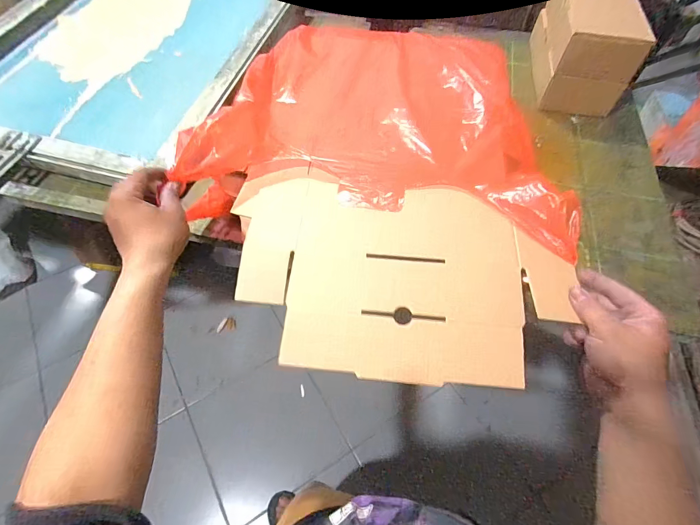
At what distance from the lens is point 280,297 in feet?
1.192

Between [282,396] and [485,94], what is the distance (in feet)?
3.699

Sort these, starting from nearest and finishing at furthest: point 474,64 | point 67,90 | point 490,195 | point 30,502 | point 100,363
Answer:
point 30,502 < point 100,363 < point 490,195 < point 474,64 < point 67,90

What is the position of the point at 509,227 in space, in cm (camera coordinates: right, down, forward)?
(16.8, -3.6, 38.2)

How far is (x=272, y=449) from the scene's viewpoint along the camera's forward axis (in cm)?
119.6

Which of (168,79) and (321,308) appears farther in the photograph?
(168,79)

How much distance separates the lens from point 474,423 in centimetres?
119.9

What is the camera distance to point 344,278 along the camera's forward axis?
14.24 inches

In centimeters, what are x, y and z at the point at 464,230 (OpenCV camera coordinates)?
(12.1, -3.4, 38.2)

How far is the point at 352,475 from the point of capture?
3.726ft

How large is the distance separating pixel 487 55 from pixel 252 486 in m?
1.285

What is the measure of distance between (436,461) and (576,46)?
113.3cm

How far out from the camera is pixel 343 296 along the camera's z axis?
355 mm

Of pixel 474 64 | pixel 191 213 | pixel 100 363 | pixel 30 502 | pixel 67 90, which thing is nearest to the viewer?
pixel 30 502

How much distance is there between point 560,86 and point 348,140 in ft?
1.152

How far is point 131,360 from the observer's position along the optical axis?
287 mm

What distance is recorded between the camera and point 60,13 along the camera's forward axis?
686 millimetres

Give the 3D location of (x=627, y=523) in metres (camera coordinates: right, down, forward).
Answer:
(0.211, 0.199, 0.276)

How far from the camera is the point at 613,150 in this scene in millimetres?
539

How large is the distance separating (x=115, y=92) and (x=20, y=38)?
25.3 cm

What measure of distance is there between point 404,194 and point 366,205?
0.045 m

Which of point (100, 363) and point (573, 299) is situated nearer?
point (100, 363)

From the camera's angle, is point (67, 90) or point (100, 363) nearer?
point (100, 363)
